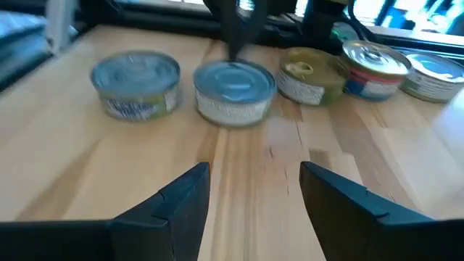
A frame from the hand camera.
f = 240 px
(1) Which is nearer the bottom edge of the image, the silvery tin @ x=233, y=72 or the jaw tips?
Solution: the jaw tips
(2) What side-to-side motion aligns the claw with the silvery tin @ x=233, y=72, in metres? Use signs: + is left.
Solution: 0.014
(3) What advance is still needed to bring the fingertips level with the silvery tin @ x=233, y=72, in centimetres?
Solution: 16.7
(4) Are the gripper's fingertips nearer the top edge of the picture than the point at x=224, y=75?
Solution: no
